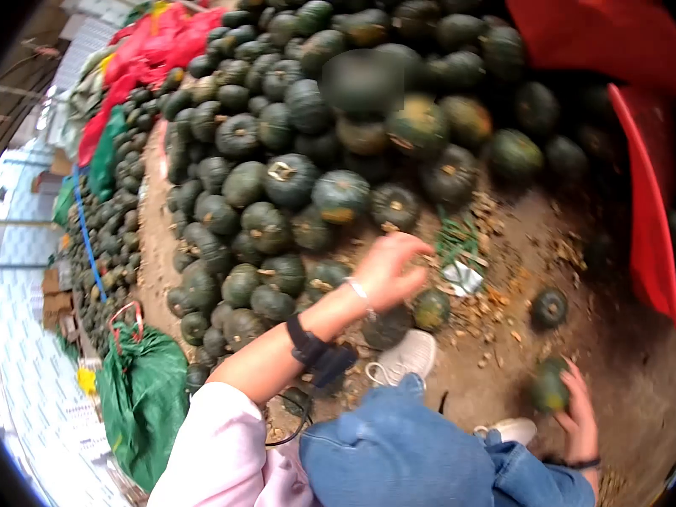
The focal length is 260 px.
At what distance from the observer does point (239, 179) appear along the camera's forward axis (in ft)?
1.686

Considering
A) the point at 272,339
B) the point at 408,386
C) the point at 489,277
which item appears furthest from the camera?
the point at 489,277

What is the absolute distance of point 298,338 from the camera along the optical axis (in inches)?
11.14

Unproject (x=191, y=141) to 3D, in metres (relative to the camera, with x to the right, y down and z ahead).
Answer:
(-0.426, -0.316, 0.609)

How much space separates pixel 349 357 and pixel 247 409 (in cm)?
14.4

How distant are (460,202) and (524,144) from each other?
16.5 centimetres

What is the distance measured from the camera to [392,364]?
1.527 ft

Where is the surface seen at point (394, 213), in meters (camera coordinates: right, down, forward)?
(0.100, -0.071, 0.456)

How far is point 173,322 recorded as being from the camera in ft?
2.894

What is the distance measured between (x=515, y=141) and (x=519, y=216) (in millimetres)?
147

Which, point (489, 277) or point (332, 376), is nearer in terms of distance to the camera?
point (332, 376)

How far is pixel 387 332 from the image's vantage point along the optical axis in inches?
16.77

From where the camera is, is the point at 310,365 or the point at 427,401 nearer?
the point at 310,365

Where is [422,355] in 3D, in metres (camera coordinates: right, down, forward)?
(0.160, 0.197, 0.456)

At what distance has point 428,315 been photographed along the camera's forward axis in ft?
1.434

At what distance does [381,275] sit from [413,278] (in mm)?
42

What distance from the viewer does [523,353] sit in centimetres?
39.6

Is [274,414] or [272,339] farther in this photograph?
[274,414]

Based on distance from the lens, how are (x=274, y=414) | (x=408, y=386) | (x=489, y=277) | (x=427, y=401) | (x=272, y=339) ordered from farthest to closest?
(x=274, y=414) > (x=427, y=401) > (x=489, y=277) > (x=408, y=386) > (x=272, y=339)

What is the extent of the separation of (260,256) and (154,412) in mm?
690

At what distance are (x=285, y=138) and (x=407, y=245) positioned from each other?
0.346 meters

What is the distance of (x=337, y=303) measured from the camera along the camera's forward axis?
0.978 feet

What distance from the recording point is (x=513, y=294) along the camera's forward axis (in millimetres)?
410
